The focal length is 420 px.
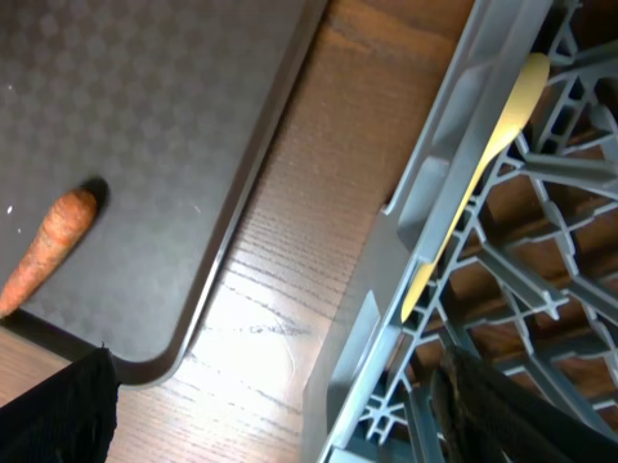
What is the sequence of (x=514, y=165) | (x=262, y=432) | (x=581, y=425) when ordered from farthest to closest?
(x=262, y=432), (x=514, y=165), (x=581, y=425)

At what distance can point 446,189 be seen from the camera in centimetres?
16.2

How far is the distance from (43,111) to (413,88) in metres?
0.24

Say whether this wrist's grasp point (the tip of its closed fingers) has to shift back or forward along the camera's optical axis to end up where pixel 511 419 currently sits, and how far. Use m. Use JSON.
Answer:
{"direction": "back", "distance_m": 0.022}

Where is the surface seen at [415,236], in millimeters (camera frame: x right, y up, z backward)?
(43, -2, -174)

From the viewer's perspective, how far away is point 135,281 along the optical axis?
0.952 ft

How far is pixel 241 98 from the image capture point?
0.842 ft

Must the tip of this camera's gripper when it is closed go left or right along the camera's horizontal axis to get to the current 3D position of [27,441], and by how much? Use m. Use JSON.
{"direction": "left", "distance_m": 0.034}

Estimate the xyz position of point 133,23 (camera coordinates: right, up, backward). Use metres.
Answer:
(-0.111, 0.131, -0.252)

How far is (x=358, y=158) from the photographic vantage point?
0.26m

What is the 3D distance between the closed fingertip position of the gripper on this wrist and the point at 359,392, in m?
0.10

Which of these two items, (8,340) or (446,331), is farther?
(8,340)

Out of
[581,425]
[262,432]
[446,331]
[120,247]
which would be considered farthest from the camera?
[262,432]

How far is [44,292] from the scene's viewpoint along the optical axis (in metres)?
0.30

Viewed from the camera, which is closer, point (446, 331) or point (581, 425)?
point (581, 425)

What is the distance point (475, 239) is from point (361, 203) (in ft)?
0.23

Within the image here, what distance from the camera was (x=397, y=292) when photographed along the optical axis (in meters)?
0.17

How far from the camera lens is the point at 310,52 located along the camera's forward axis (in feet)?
0.82

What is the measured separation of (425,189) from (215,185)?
0.461 feet

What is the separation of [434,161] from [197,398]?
0.24 metres

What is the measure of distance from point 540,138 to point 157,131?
0.22 metres

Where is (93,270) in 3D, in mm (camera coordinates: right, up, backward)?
(-158, -29, -292)

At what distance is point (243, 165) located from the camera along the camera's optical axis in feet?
0.87

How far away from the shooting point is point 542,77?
20.6 cm

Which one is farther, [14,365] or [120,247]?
[14,365]

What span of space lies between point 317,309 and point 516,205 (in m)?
0.14

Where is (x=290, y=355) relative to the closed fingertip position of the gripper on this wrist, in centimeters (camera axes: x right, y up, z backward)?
(-0.4, -5.3, -20.0)
